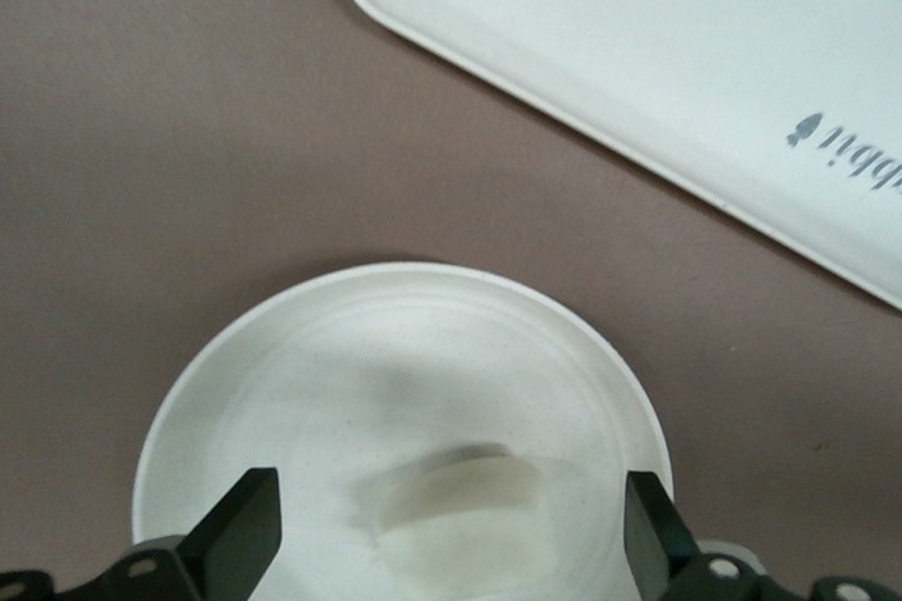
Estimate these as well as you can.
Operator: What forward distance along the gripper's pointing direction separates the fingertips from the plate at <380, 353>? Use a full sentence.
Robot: In the pointing direction, the distance still to close between the jaws and the plate at <380, 353> is 6.5cm.
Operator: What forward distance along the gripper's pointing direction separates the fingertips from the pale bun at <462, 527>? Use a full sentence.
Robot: In the pointing direction, the distance still to close between the jaws and the pale bun at <462, 527> is 6.9cm.
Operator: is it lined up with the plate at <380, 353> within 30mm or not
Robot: No.
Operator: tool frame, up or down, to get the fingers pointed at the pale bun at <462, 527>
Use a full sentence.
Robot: In the end effector's frame, pointing straight at the pale bun at <462, 527> requires the gripper to move down.
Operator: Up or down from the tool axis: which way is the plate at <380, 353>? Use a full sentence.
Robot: In the gripper's own frame, pointing straight at the plate at <380, 353> requires the gripper to move up.
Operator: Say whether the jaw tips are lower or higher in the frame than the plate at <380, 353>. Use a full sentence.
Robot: The jaw tips are lower in the frame.
